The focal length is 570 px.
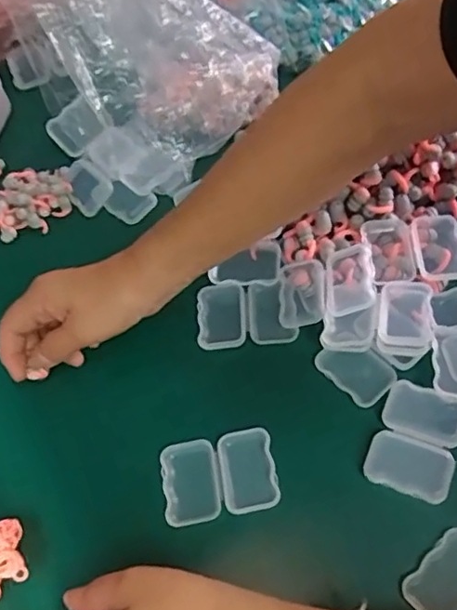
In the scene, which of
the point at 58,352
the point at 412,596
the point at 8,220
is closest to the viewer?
the point at 412,596

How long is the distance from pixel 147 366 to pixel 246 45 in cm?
27.7

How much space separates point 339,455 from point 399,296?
129 mm

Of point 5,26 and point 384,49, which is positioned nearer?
point 384,49

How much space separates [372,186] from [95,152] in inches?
9.89

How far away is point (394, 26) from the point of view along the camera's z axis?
1.117 feet

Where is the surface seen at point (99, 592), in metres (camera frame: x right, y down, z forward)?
(-0.072, 0.162, 0.320)

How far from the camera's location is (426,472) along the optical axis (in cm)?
35.5

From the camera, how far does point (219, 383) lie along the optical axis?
467 millimetres

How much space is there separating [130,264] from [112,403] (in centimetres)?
11.3

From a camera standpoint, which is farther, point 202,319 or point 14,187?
point 14,187

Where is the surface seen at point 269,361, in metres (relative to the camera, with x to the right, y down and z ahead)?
(0.035, 0.047, 0.467)

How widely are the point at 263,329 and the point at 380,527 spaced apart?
0.180 metres

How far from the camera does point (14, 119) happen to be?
0.614 meters

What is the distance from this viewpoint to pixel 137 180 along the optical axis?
51.2 cm

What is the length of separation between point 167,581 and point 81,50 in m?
0.401

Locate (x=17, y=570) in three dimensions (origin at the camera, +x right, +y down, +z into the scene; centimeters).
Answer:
(-13.2, 16.8, 36.6)

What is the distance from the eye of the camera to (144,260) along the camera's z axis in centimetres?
41.3

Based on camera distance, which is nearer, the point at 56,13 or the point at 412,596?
the point at 412,596

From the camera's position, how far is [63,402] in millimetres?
449

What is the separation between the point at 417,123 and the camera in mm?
352

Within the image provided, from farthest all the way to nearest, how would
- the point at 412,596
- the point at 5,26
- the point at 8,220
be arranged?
1. the point at 5,26
2. the point at 8,220
3. the point at 412,596

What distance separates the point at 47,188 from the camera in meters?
0.543
